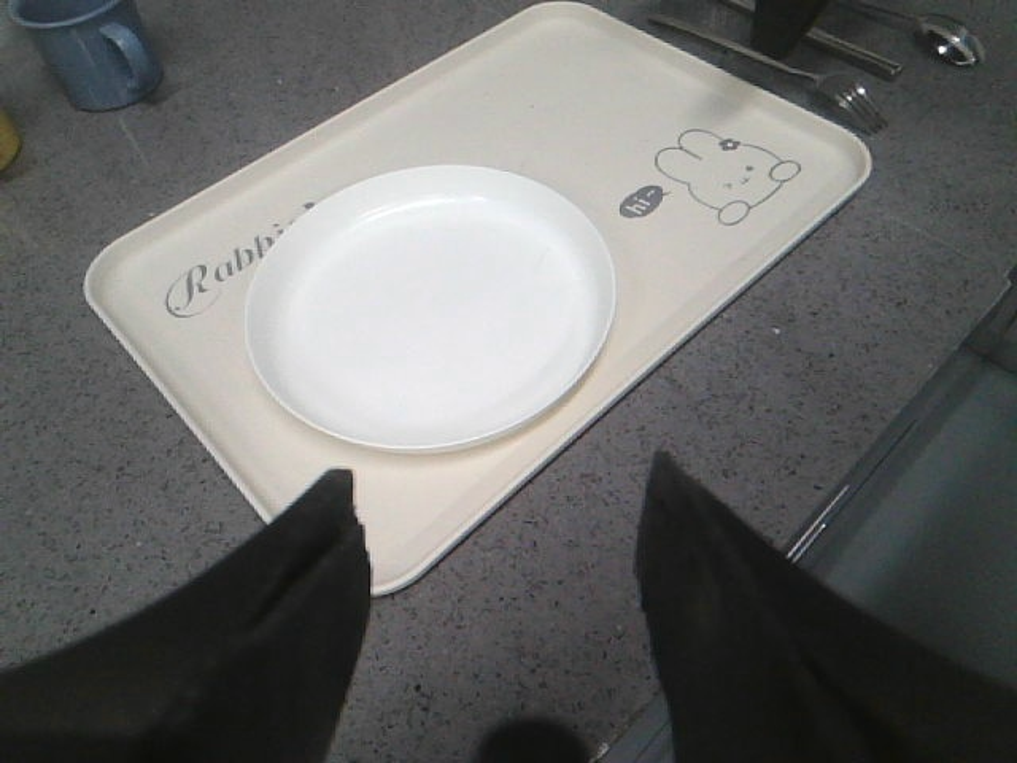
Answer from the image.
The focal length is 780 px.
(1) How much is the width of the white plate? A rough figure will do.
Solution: 18 cm.
